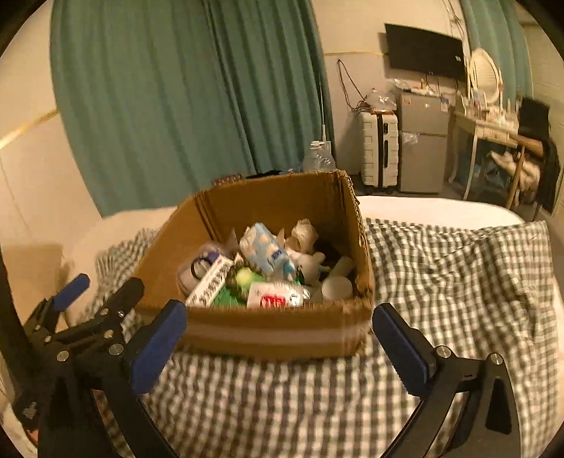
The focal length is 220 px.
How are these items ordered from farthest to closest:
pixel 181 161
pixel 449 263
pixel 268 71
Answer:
pixel 268 71
pixel 181 161
pixel 449 263

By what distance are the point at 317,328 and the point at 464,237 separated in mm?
346

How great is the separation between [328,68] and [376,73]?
0.405 m

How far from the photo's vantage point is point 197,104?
1451mm

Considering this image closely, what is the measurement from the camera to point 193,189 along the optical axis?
4.760 ft

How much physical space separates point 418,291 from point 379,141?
4.638ft

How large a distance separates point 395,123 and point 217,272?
155.6 centimetres

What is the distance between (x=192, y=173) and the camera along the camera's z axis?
1394mm

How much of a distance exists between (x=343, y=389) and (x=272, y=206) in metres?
0.293

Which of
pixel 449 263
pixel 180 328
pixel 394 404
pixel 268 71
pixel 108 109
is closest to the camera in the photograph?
pixel 180 328

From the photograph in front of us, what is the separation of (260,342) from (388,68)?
6.693 feet

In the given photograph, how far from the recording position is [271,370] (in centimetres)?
24.8

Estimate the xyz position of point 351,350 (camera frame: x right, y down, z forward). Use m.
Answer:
(0.079, 0.138, 0.218)

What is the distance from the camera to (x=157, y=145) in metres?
1.095

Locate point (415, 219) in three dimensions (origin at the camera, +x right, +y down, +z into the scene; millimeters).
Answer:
(285, -22, 414)

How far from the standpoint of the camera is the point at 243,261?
1.050 feet

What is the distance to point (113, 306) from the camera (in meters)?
0.112

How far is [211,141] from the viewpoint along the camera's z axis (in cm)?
168.9

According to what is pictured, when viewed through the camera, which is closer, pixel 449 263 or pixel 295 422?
pixel 295 422

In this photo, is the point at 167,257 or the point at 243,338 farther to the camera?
the point at 167,257

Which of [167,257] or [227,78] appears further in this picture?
[227,78]

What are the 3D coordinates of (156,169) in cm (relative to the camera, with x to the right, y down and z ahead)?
(-72.6, -35.3, 111.4)

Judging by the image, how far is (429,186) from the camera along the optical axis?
1491mm
